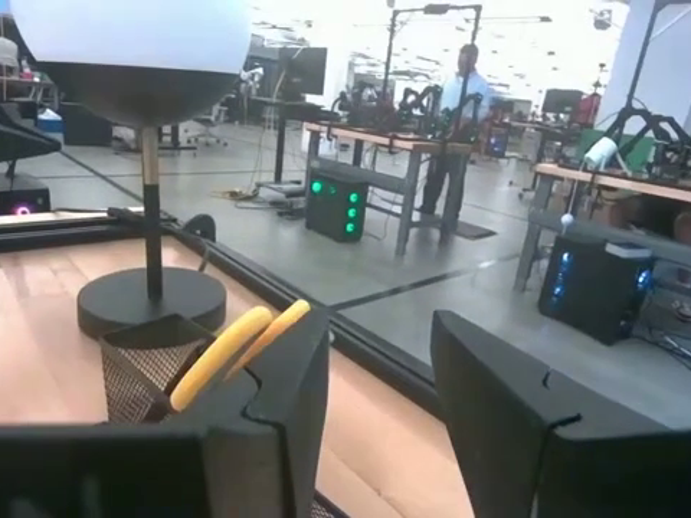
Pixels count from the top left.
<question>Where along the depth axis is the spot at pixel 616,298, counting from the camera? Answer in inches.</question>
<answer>About 96.1in.</answer>
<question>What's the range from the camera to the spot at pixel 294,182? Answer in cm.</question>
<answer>The depth is 455.2cm.</answer>
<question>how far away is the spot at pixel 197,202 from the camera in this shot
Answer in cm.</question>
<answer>423.1cm or so.</answer>
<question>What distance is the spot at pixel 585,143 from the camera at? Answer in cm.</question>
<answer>Depth: 306.2cm.</answer>
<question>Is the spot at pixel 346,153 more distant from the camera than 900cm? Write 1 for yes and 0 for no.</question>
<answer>0</answer>
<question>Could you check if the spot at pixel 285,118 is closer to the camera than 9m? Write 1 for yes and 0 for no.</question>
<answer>1</answer>
